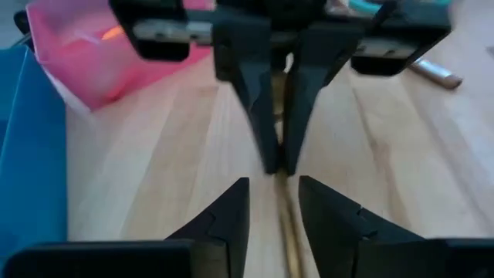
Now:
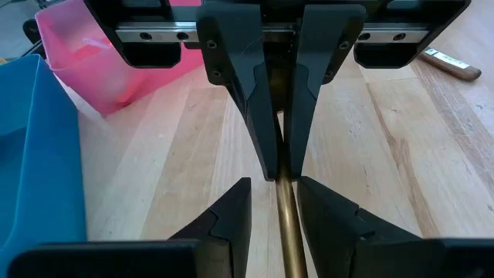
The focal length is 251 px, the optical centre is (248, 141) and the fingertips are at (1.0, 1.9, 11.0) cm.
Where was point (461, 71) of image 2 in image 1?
[443, 79]
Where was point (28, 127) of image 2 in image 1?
[10, 121]
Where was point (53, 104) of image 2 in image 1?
[39, 97]
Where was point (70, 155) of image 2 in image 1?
[54, 149]
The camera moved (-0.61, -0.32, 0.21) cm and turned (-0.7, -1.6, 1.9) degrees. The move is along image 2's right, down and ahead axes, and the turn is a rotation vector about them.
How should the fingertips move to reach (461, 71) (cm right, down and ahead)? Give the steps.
In image 1: (443, 79)
Lens distortion: small
With the camera's turn undone = (443, 79) rotated by (0.7, 1.6, -1.9) degrees = (453, 68)
Parallax in x = 453 − 461 = -8 px, too small to triangulate
Depth by eye ≈ 21.7 cm
Right of the camera ≈ 18.6 cm
Down from the camera ≈ -6.2 cm
From the fingertips = (right, down, depth) − fingertips = (18.6, -6.2, 21.7) − (1.0, 1.9, 11.0) = (17.6, -8.1, 10.7) cm
Between the fingers? no
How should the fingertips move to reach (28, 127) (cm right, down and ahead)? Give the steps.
In image 1: (10, 121)
Lens distortion: small
With the camera's turn undone = (10, 121) rotated by (0.7, 1.6, -1.9) degrees = (22, 126)
Parallax in x = 22 − 28 = -6 px, too small to triangulate
Depth by eye ≈ 17.4 cm
Right of the camera ≈ -15.5 cm
Down from the camera ≈ -1.0 cm
From the fingertips = (right, down, depth) − fingertips = (-15.5, -1.0, 17.4) − (1.0, 1.9, 11.0) = (-16.5, -2.9, 6.4) cm
Between the fingers? no
